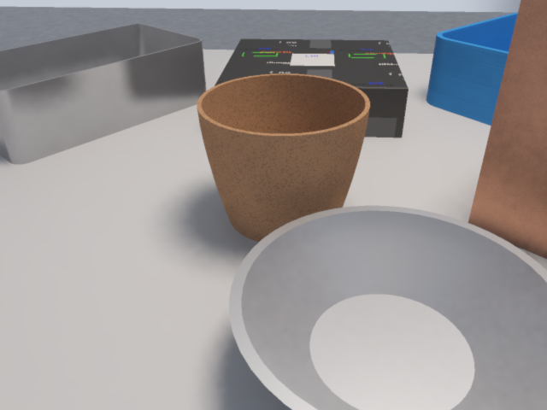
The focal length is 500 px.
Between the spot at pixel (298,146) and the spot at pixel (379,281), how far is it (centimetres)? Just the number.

7.8

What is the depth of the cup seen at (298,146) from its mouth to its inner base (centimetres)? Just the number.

7.2

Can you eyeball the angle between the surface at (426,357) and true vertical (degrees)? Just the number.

90

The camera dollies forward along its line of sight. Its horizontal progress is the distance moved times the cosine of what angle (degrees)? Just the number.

32

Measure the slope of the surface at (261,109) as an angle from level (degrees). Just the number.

82

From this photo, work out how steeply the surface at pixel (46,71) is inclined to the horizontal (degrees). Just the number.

90

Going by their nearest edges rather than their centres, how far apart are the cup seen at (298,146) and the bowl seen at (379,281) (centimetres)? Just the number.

1.6

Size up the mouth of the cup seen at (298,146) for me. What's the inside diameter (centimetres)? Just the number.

9.2

